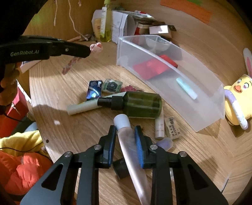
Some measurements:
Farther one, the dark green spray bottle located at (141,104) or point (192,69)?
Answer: point (192,69)
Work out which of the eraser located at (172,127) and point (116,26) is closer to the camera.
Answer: the eraser located at (172,127)
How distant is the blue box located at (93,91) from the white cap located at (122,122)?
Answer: 8.9 centimeters
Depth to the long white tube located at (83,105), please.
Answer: 14.6 centimeters
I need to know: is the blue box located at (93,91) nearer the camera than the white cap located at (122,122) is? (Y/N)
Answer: N
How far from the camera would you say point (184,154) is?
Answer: 6.2 centimeters
